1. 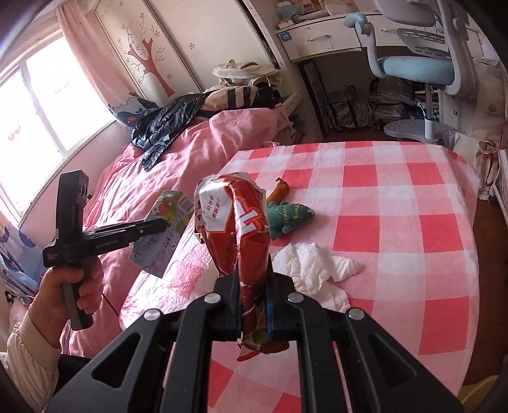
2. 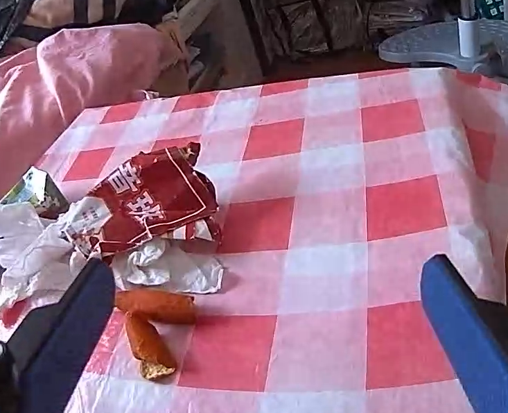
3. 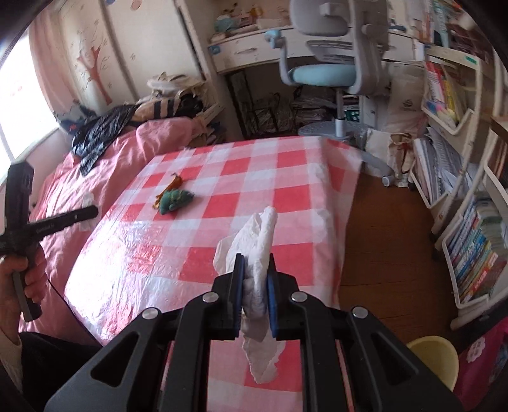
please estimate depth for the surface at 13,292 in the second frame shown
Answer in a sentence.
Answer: Measured from the camera, the surface at 13,292 in the second frame shown is 33.6 cm away.
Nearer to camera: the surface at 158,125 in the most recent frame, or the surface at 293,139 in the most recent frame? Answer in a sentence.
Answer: Depth-wise, of the surface at 158,125 in the most recent frame and the surface at 293,139 in the most recent frame, the nearer is the surface at 293,139 in the most recent frame.
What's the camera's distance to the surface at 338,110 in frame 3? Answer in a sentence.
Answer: The surface at 338,110 in frame 3 is at a depth of 73.6 cm.
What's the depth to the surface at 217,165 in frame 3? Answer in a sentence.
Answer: The depth of the surface at 217,165 in frame 3 is 41.1 cm.
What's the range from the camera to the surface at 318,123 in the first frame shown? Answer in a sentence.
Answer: The surface at 318,123 in the first frame shown sits 117.1 cm from the camera.
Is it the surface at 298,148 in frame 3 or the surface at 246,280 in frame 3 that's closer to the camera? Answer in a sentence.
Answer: From the camera's viewpoint, the closer of the surface at 298,148 in frame 3 and the surface at 246,280 in frame 3 is the surface at 246,280 in frame 3.
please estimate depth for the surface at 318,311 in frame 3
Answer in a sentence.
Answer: The surface at 318,311 in frame 3 sits 6.7 cm from the camera.
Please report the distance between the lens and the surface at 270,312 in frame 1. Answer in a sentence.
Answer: As far as I can tell, the surface at 270,312 in frame 1 is 6.9 cm from the camera.
